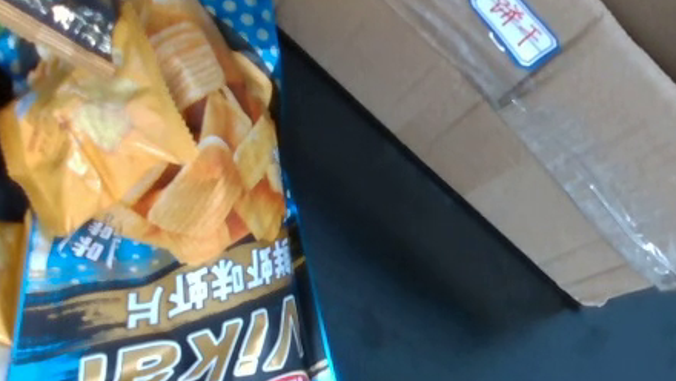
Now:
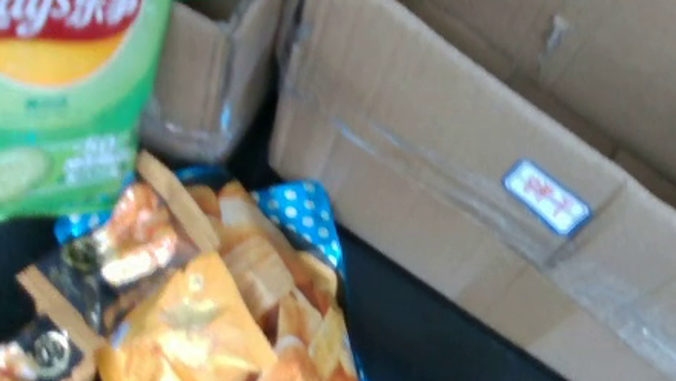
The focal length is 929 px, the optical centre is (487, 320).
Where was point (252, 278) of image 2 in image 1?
[179, 66]
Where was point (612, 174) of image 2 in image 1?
[589, 5]
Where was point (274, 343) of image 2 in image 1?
[196, 139]
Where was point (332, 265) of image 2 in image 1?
[268, 71]
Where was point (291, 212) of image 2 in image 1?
[229, 6]
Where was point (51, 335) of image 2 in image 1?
out of view
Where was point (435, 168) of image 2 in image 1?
out of view
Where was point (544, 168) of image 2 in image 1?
out of view
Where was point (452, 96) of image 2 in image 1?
out of view
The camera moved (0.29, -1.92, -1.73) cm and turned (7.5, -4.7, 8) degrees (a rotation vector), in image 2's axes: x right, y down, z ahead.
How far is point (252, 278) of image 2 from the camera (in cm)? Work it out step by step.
Same point in image 1: (179, 66)
Lens distortion: small
Corrected for the turn = (179, 66) rotated by (-7.5, 4.7, -8) degrees = (245, 235)
Shift in y = 235 - 278 = -43 px
Pixels from centre = 235 - 320 = -85 px
Depth = (focal length * move down - pixels from centre * move ahead) / shift = (929 * (-1.92) - (-85) * (-1.73)) / (-43) = (-1783.68 - 147.05) / (-43) = -1930.73 / (-43) = 44.9 cm
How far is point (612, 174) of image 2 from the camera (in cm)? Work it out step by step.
Same point in image 1: (589, 5)
Lens distortion: small
Corrected for the turn = (589, 5) rotated by (-7.5, 4.7, -8) degrees = (626, 117)
Shift in y = 117 - 174 = -57 px
Pixels from centre = 117 - 320 = -203 px
Depth = (focal length * move down - pixels from centre * move ahead) / shift = (929 * (-1.92) - (-203) * (-1.73)) / (-57) = (-1783.68 - 351.19) / (-57) = -2134.87 / (-57) = 37.5 cm
